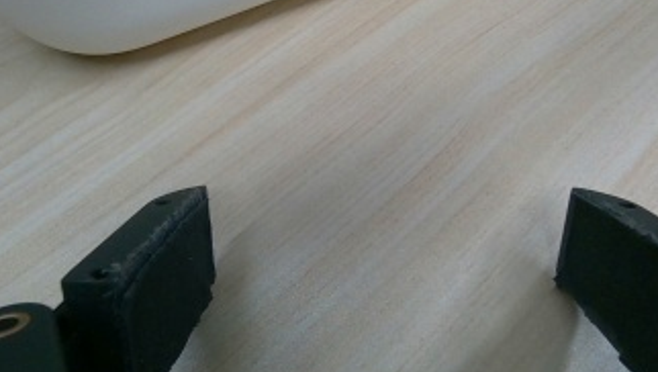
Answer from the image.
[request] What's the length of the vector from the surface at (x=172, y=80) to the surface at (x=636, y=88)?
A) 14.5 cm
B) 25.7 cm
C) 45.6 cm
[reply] A
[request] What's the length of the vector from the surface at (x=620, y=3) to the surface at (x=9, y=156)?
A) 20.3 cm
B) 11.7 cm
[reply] A
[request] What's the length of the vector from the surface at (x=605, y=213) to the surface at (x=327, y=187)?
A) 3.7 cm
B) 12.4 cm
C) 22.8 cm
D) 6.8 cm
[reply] D
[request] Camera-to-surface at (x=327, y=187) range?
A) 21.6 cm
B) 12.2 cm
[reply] B
